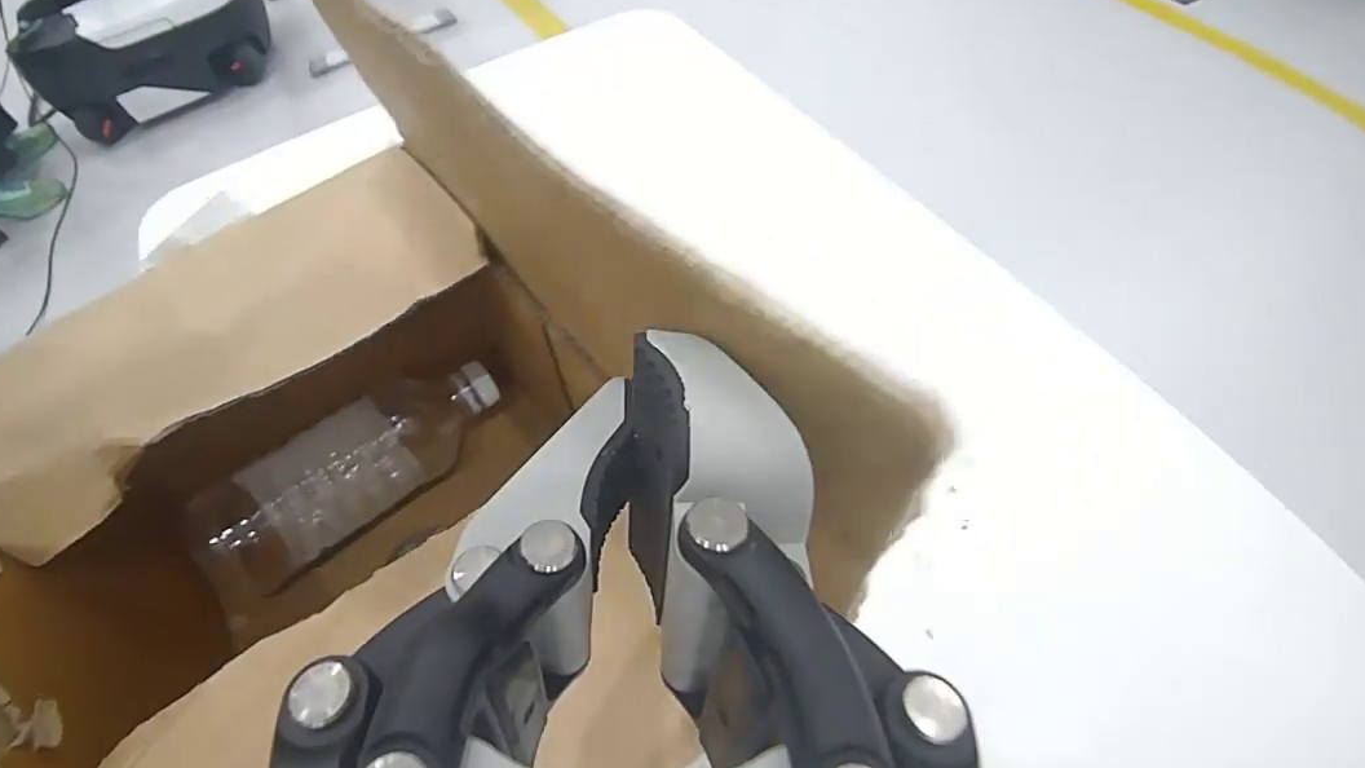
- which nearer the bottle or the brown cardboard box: brown cardboard box
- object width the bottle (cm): 6.4
